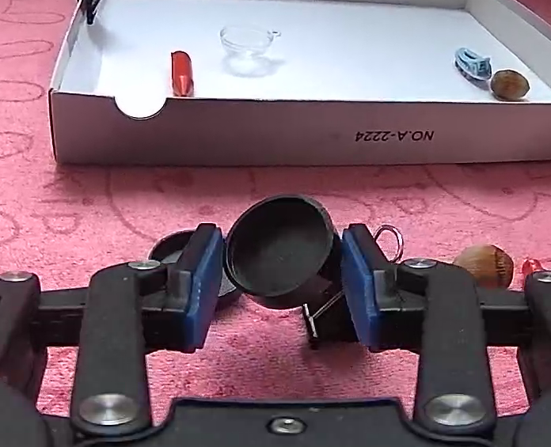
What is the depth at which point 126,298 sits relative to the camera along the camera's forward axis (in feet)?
0.308

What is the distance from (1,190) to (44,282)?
0.057 m

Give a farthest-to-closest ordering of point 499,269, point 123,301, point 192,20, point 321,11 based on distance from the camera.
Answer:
1. point 321,11
2. point 192,20
3. point 499,269
4. point 123,301

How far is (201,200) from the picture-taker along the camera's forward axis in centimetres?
23.8

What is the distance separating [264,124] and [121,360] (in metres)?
0.177

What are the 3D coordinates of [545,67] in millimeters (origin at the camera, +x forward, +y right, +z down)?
(359, 183, -99)

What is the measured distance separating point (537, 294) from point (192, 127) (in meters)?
0.172

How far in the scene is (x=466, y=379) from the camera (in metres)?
0.071

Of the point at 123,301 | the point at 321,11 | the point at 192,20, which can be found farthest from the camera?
the point at 321,11

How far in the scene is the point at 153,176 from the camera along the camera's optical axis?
244 mm

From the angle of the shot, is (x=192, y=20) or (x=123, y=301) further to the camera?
(x=192, y=20)

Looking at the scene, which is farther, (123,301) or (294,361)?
(294,361)

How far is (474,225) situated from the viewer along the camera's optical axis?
0.243 meters

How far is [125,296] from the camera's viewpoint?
95mm

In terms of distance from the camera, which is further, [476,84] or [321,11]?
[321,11]

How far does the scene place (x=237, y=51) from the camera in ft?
1.069

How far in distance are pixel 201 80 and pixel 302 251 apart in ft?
0.581

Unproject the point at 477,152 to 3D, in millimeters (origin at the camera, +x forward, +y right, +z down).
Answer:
(271, 97, -32)

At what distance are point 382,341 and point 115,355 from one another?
0.052 meters

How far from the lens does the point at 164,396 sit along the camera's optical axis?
0.168 m

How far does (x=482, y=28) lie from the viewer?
427 mm

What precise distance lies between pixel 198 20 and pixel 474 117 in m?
0.204

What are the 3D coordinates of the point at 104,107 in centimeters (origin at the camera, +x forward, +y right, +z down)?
(22.5, -6.8, -4.4)
